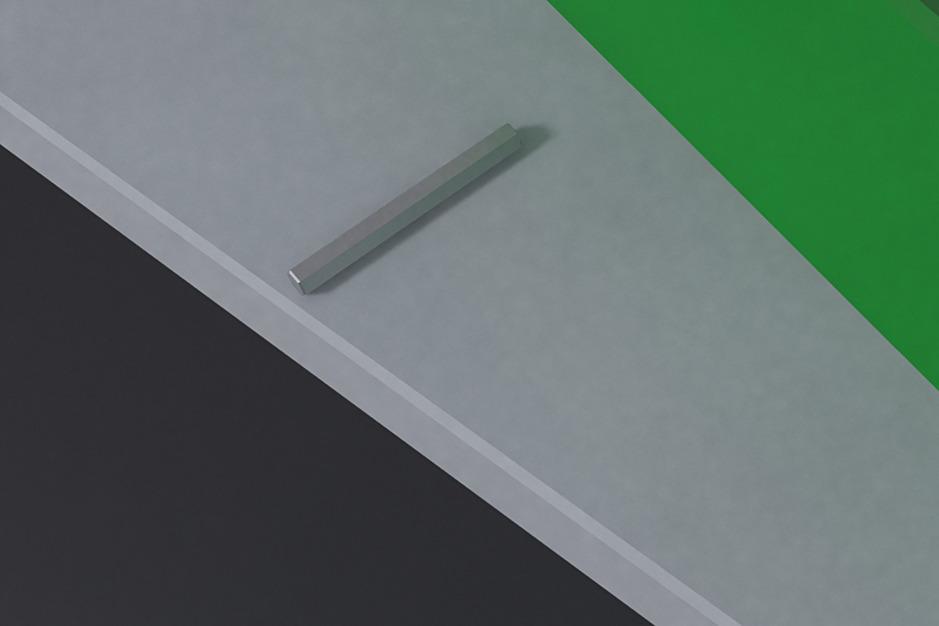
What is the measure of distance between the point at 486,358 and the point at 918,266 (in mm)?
84

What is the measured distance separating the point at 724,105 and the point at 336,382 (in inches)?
3.95

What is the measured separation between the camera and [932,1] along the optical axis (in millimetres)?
300

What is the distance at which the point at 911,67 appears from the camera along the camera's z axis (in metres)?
0.213

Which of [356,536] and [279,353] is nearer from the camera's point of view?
[356,536]

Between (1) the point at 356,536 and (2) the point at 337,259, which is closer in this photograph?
(2) the point at 337,259

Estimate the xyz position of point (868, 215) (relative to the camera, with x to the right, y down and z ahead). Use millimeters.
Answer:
(75, -18, 246)

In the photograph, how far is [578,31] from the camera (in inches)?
11.80

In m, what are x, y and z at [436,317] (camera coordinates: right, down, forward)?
(-0.007, 0.001, 0.267)

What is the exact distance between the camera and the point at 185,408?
104.0cm

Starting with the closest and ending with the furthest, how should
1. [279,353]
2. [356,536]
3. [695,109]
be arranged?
[695,109], [356,536], [279,353]

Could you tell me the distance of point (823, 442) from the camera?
25.5cm

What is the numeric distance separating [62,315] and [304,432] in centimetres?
22.7

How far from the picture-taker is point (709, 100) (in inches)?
10.63

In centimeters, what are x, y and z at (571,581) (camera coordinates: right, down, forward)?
(7.6, 20.0, 97.9)

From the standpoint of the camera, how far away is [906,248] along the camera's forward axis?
24.2 cm

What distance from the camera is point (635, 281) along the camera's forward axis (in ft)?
0.889

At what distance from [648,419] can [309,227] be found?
0.081 m

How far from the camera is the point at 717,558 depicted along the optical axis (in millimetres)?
245

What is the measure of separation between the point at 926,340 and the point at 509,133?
0.310 feet

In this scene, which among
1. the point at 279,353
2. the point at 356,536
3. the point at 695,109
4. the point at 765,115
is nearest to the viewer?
the point at 765,115
